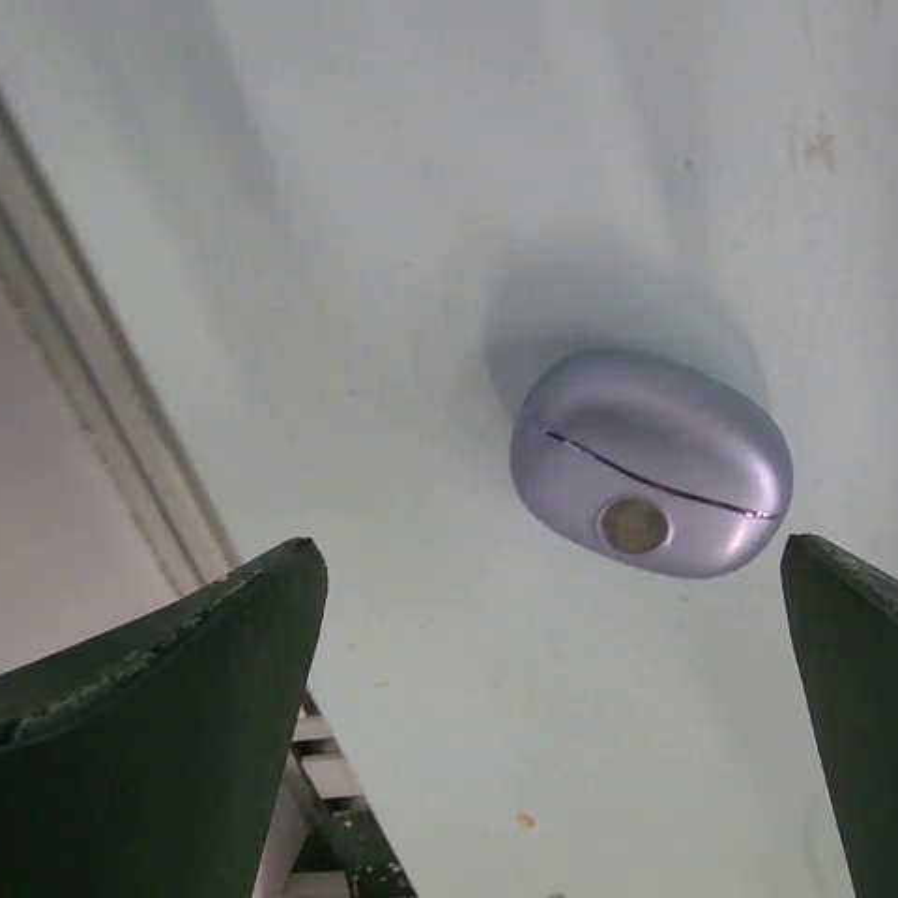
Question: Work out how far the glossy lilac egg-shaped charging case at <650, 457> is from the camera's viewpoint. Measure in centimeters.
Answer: That's 18 centimeters.

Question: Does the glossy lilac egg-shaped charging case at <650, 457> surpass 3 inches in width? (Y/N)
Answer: N

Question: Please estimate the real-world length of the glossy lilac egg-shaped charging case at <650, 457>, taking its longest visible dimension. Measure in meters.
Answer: close to 0.06 meters

